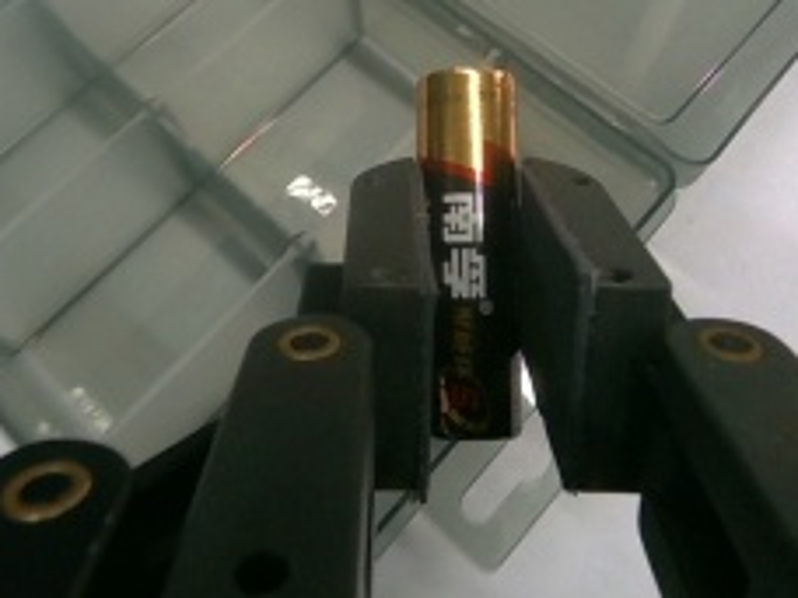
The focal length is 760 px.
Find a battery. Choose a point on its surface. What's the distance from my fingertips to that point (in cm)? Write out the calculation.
Where the fingertips would meet: pixel (457, 235), depth ~ 11.2 cm
Battery: pixel (463, 96), depth ~ 10.8 cm
Ahead = object depth - fingertip depth = 10.8 - 11.2 = -0.4 cm
Right of the fingertips ~ 0.1 cm
Down from the fingertips ~ -2.0 cm
Straight-line distance = sqrt(ahead**2 + right**2 + down**2) = sqrt((-0.4)**2 + 0.1**2 + (-2.0)**2) = 2.0 cm
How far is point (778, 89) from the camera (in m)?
0.213
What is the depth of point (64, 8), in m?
0.196
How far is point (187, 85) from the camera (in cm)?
17.6
